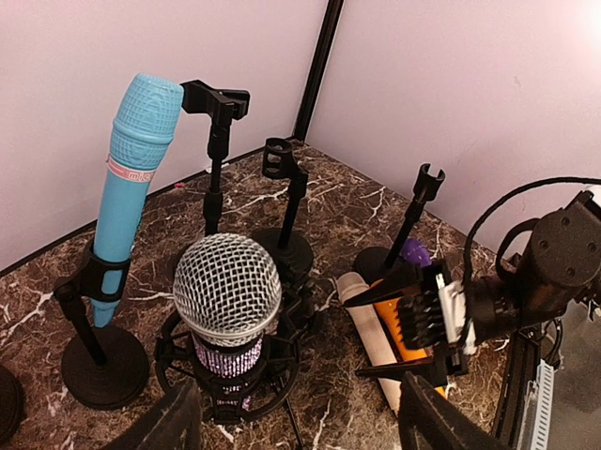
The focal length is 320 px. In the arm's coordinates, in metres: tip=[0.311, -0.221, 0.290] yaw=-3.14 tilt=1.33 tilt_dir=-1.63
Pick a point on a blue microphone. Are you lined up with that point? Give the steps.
Blue microphone: at (136, 179)
Spot straight below the gripper: below the picture
Offset right in the picture ≈ -0.108 m
Offset up in the picture ≈ 0.140 m
Picture right, in the arm's axes = (cos(yaw), sin(yaw)) = (cos(-3.14), sin(-3.14)) = (-1.000, -0.002)
Picture up, in the arm's axes = (-sin(yaw), cos(yaw)) = (0.002, -1.000)
Move = offset right · picture right + offset up · picture up = -0.108 · (-1.000, -0.002) + 0.140 · (0.002, -1.000) = (0.108, -0.140) m
Goal = tip + move = (0.311, -0.221) + (0.108, -0.140) = (0.419, -0.361) m
Length of the move = √(0.108² + (-0.140)²) = 0.177 m
Lined up (within 0.02 m)? 0.177 ≥ 0.02, so no
